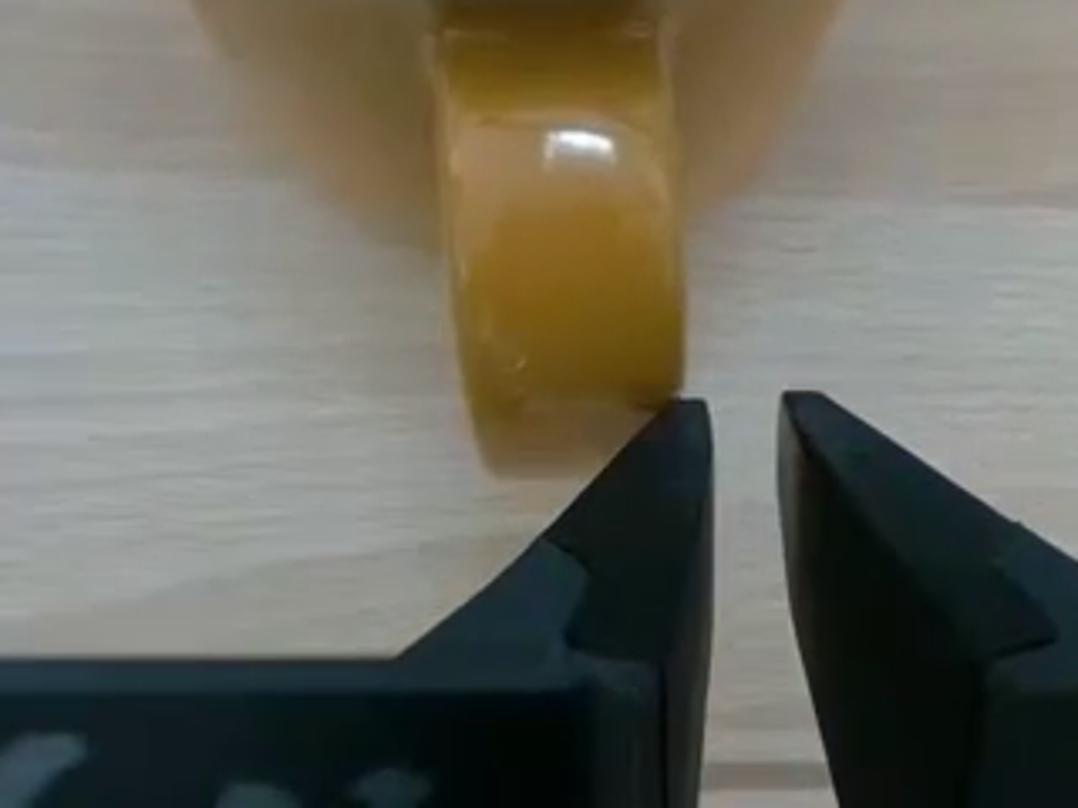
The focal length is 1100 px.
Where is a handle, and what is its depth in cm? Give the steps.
Pixel: (554, 277)
Endpoints: (444, 231), (679, 218)
Apparent size = √((679 - 444)² + (231 - 218)²) = 235 px
True size ≈ 2.0 cm
Depth = focal length · true size / apparent size = 1100 · 2.0 / 235 = 9.4 cm
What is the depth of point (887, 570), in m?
0.072
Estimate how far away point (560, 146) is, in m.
0.094
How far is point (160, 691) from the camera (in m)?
0.035
